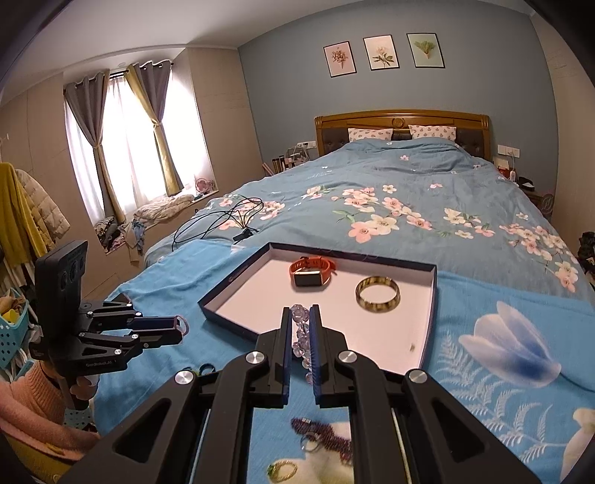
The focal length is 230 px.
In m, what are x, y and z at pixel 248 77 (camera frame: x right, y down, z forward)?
(-0.663, -2.380, 2.264)

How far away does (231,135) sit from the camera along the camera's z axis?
7.951 ft

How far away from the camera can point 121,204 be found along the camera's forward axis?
1.845 meters

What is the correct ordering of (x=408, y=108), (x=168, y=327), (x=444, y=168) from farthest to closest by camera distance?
(x=408, y=108) > (x=444, y=168) > (x=168, y=327)

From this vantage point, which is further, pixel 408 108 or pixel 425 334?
pixel 408 108

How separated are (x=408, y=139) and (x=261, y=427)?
7.208 feet

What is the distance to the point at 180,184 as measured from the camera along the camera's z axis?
230.3 centimetres

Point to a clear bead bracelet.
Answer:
[302,335]

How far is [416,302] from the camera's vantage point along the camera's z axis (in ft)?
0.897

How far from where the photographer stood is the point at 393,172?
42.51 inches

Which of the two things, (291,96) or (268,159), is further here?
(268,159)

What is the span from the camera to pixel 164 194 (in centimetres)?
227.7

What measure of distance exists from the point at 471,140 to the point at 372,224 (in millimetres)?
1778

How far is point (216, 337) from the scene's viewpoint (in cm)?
29.0

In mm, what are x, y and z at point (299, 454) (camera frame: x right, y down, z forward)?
(1, 173, 146)

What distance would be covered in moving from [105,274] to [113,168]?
43.77 inches

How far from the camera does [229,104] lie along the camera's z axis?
2259 millimetres

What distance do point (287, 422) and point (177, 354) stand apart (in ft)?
0.592
